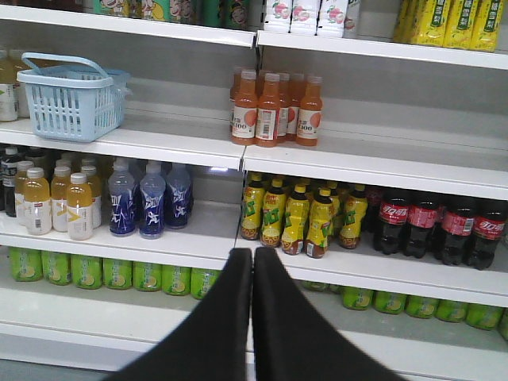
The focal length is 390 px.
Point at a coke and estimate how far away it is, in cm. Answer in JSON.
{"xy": [394, 208], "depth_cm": 114.4}
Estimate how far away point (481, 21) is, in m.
0.913
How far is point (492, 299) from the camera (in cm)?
106.0
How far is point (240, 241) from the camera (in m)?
1.189
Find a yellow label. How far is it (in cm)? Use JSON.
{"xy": [463, 11], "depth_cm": 91.0}
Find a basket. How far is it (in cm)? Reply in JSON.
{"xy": [76, 102], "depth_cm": 92.7}
